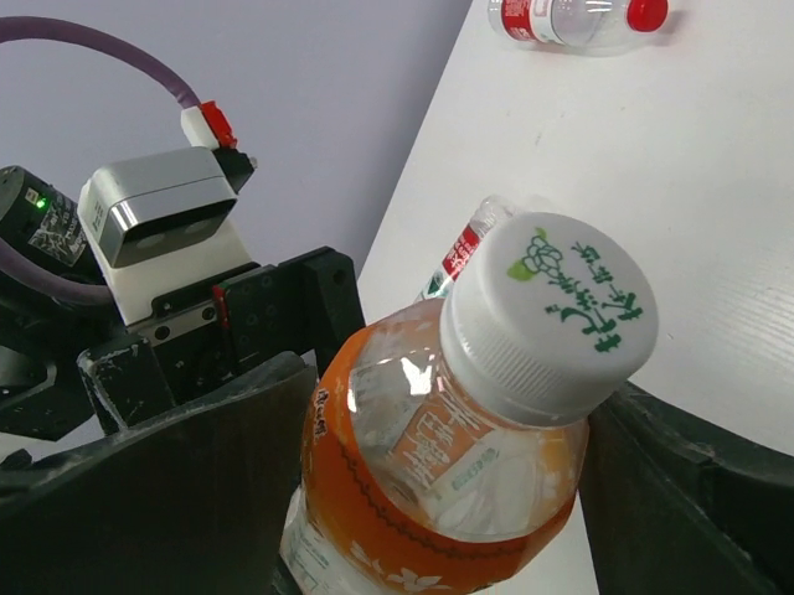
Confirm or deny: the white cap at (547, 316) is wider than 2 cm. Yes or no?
Yes
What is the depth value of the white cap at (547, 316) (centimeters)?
Looks like 8.0 cm.
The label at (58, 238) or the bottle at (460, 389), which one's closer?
Pretty sure it's the bottle.
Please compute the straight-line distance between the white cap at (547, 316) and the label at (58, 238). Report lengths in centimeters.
I'd say 23.8 cm.
